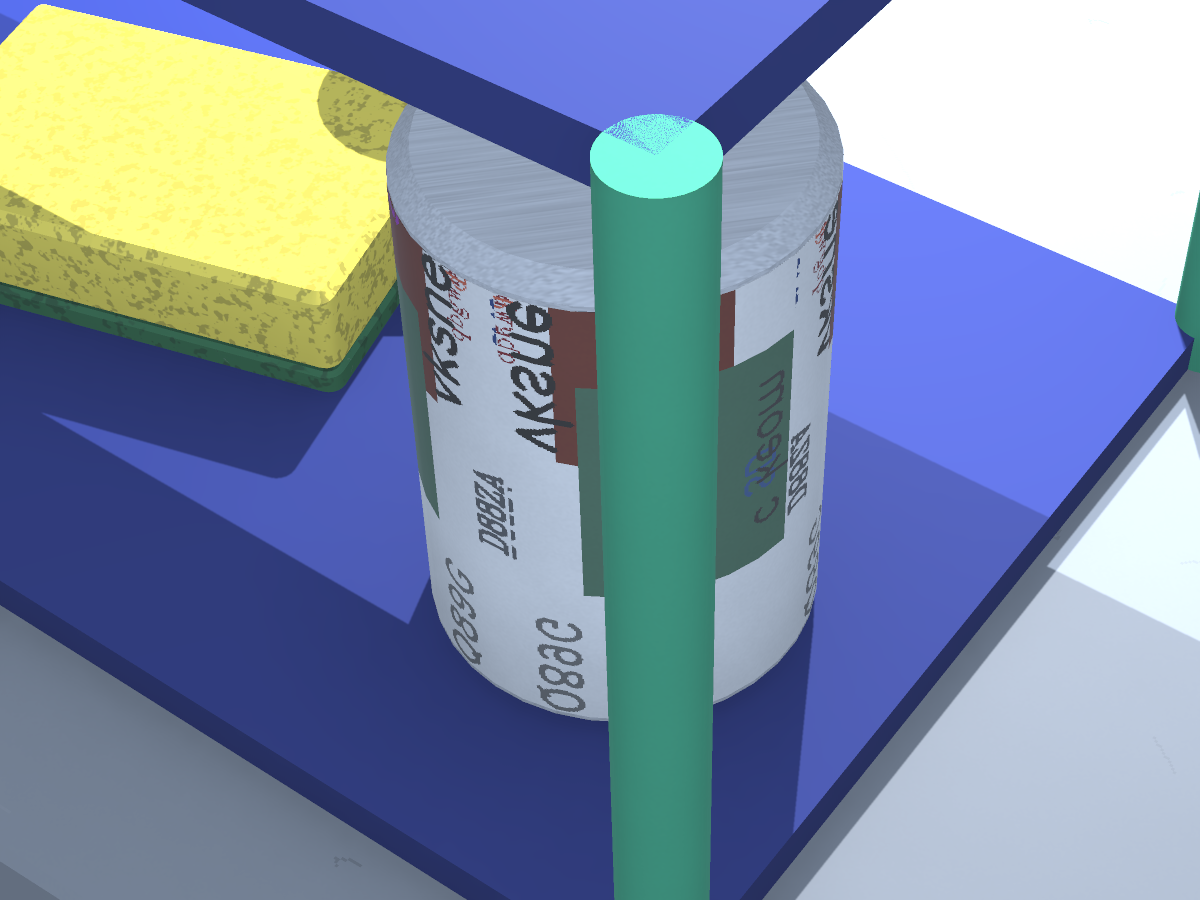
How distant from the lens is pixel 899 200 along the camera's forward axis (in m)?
0.540

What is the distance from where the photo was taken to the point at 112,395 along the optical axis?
1.649 ft

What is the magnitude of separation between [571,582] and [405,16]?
141 mm

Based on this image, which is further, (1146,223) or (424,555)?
(1146,223)

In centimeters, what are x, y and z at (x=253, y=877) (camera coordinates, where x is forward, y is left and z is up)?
(42.9, 6.2, -7.7)

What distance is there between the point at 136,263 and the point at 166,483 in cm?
4.7

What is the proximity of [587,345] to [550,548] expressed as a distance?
0.049 m

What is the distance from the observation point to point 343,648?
1.488ft

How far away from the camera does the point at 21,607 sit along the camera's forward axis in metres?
0.469

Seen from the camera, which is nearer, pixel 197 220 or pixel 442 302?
pixel 442 302

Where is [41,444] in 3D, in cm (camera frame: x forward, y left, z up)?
(49.3, 11.5, 0.1)

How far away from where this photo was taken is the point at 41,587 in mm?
466

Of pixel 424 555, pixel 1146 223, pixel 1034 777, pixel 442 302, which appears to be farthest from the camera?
pixel 1146 223

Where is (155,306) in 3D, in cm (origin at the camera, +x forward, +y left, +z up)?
(50.2, 9.3, 3.0)

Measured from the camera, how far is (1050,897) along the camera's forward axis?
42.2cm

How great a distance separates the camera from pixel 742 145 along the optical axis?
1.251ft

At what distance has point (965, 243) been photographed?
0.530 meters

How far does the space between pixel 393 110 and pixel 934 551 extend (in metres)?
0.155

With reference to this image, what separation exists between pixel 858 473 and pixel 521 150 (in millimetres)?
210

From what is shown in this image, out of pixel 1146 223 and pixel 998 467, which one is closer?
pixel 998 467

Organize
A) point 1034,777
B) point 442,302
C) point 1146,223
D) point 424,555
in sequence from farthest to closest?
point 1146,223 > point 424,555 > point 1034,777 > point 442,302

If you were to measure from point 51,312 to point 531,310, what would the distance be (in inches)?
7.36

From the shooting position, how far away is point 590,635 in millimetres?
418
